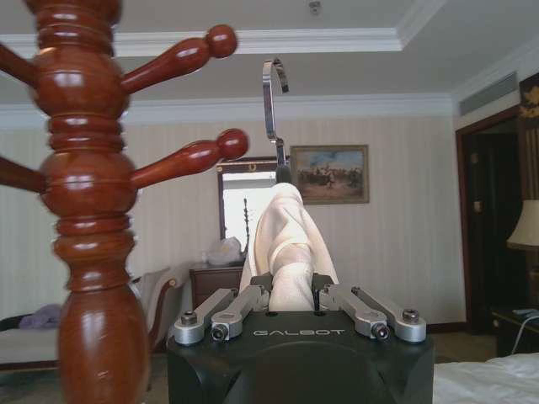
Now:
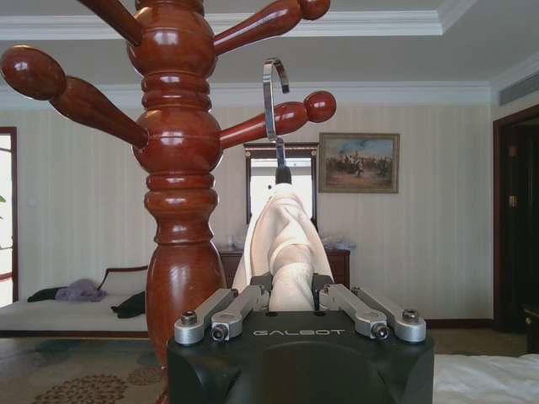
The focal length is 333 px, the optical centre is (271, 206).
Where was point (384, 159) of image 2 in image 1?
[354, 170]
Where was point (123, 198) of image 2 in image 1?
hidden
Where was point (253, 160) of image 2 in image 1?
[225, 174]
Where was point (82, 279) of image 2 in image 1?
[48, 305]
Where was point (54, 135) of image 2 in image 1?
[16, 155]
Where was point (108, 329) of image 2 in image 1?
hidden
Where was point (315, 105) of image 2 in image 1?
[227, 143]
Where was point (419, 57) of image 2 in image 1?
[382, 71]
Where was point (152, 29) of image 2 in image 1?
[52, 71]
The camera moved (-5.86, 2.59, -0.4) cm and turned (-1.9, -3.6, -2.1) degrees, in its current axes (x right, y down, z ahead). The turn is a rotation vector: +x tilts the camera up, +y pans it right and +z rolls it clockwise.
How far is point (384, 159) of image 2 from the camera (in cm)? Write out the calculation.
In image 1: (354, 170)
Lens distortion: small
With the camera's turn undone = (354, 170) rotated by (1.9, 3.6, 2.1) degrees = (378, 162)
Shift in x = 378 - 384 = -6 px, too small to triangulate
Depth by eye ~ 340.9 cm
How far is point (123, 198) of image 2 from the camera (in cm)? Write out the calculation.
In image 1: hidden, so can't triangulate
Depth by eye ~ 343.9 cm
